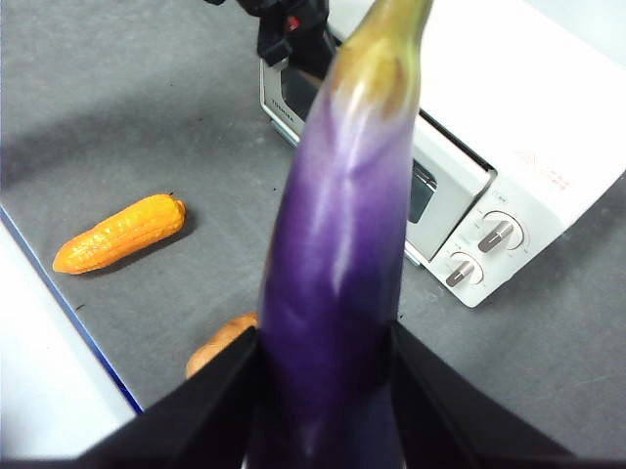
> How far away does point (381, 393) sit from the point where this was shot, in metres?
~0.103 metres
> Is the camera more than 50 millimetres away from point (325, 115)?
yep
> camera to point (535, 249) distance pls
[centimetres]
~35.5 centimetres
